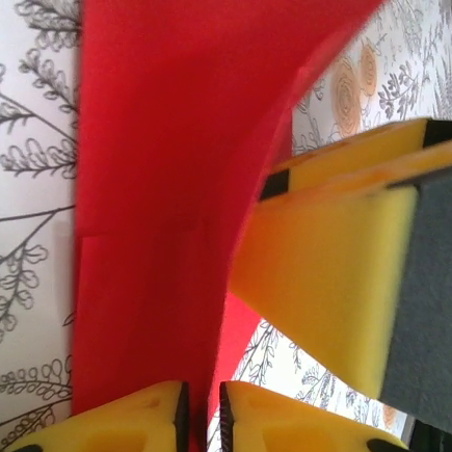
**Question:** how far is the red paper sheet at (194, 83) in front of gripper along the direction its pointing
Roughly is fine.
**Answer:** 31 mm

**Question:** Check whether the end effector's approach axis comes within 38 mm of the red paper sheet at (194, 83).
[a] No
[b] Yes
**Answer:** a

